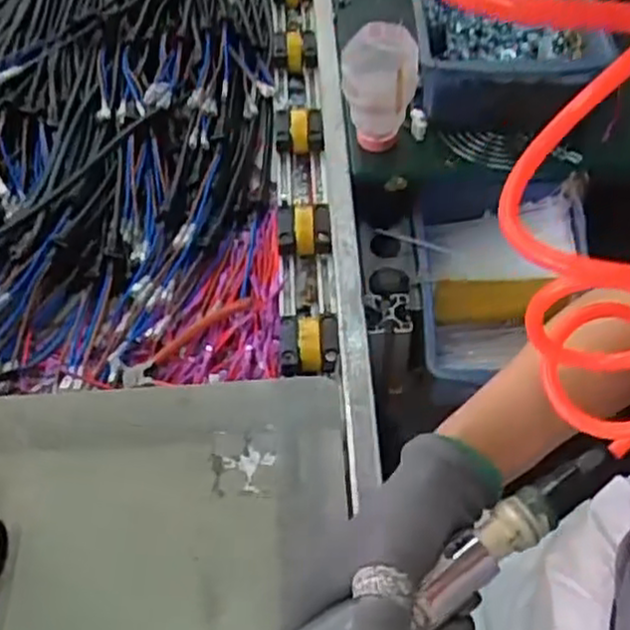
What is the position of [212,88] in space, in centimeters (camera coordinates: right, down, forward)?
(-11.2, -24.9, 81.7)

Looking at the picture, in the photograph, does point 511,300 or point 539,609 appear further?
point 511,300

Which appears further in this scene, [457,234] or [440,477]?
[457,234]

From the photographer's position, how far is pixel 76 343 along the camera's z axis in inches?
27.35

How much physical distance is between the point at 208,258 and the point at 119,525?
0.30 metres

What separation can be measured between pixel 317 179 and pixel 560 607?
0.49m

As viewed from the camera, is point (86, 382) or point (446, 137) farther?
point (446, 137)

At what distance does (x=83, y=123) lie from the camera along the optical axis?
821mm

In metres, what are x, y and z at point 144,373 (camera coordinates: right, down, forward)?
(-0.149, 0.052, 0.646)

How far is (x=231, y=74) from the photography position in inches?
35.35

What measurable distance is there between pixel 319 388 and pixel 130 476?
157 mm

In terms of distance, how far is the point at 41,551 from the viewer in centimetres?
51.7

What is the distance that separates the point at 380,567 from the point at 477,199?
1.600 ft

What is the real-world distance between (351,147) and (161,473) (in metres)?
0.36

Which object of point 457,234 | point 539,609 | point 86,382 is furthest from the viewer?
point 457,234

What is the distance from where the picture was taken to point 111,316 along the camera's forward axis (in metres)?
0.72

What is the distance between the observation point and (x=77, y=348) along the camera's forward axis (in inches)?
26.98

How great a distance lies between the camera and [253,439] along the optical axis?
55.6 centimetres

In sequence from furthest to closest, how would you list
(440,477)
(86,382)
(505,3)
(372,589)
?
(86,382) > (440,477) > (372,589) > (505,3)

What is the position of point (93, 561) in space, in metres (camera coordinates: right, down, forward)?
(-0.154, 0.172, 0.510)

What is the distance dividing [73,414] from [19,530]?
92mm

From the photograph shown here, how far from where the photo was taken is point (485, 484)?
0.42 m

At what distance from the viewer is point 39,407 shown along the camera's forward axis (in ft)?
1.89
